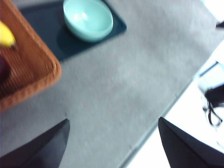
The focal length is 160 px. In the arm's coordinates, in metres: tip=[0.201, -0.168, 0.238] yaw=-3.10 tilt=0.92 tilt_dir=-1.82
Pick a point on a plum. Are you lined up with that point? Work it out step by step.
Plum: pixel (4, 68)
Spot straight below the gripper: (74, 153)
Gap right in the image ≈ -0.134 m
Gap up in the image ≈ 0.112 m
Image right, in the arm's axes = (cos(yaw), sin(yaw)) = (cos(-3.10), sin(-3.10)) = (-0.999, -0.042)
Image up, in the arm's axes = (-sin(yaw), cos(yaw)) = (0.042, -0.999)
Move = gap right × image right + gap up × image up = -0.134 × (-0.999, -0.042) + 0.112 × (0.042, -0.999) = (0.139, -0.106) m
New position = tip + move = (0.201, -0.168) + (0.139, -0.106) = (0.340, -0.274) m
Length of the move = √(0.139² + (-0.106)²) = 0.175 m
Lined up (within 0.02 m)? 0.175 ≥ 0.02, so no
